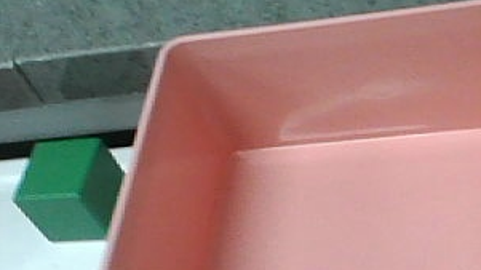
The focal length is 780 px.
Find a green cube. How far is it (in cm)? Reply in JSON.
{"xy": [67, 190], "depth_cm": 50.5}
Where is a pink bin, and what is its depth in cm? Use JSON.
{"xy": [390, 163], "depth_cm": 51.2}
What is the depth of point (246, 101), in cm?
50.1
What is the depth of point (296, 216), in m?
0.504
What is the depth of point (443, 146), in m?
0.511
